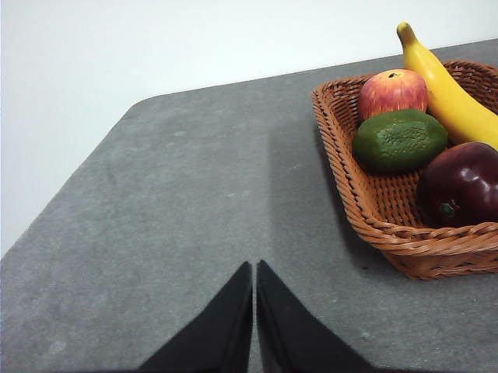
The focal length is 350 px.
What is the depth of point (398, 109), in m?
0.347
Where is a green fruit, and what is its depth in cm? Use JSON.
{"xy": [400, 140], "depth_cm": 30.7}
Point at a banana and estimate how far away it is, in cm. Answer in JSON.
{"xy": [468, 120], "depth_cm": 32.5}
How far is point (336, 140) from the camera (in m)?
0.309
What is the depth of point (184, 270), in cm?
29.4
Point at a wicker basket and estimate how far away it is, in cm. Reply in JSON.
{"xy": [475, 248], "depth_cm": 18.9}
